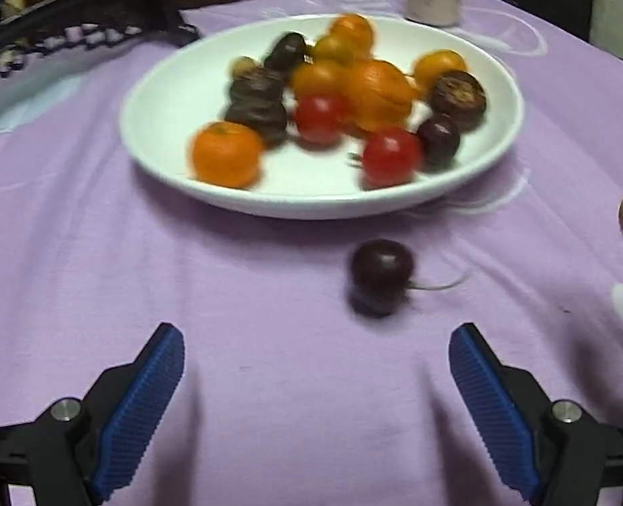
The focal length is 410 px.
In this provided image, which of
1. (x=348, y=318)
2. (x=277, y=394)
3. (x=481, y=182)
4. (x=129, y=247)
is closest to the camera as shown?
(x=277, y=394)

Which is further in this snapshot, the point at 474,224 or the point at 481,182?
the point at 481,182

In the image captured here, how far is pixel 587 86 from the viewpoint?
0.287m

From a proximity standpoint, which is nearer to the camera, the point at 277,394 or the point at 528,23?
the point at 277,394

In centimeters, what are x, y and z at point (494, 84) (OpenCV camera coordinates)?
(12.5, -11.3, 24.4)

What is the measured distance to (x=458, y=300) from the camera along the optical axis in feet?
0.554

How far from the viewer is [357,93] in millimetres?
219

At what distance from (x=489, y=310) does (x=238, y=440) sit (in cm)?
11.3

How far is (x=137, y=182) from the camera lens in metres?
0.232

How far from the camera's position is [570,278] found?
17.0 cm

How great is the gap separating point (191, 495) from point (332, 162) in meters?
0.180

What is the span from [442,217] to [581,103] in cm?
19.7

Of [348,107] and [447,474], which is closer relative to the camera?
[447,474]

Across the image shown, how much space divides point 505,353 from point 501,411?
3.02 inches

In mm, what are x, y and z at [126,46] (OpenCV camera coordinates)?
(-221, -239, 409)

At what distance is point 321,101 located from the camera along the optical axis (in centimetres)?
21.9

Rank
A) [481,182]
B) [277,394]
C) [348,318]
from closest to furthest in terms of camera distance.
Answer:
1. [277,394]
2. [348,318]
3. [481,182]

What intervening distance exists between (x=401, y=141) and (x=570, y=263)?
10.5cm

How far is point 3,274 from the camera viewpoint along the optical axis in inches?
7.36

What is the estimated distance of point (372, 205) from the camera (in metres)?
0.169

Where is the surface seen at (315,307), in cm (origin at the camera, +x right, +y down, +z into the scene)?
(0.2, 2.3, 17.2)

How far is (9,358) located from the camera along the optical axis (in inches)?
6.03

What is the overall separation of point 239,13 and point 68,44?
0.713 feet
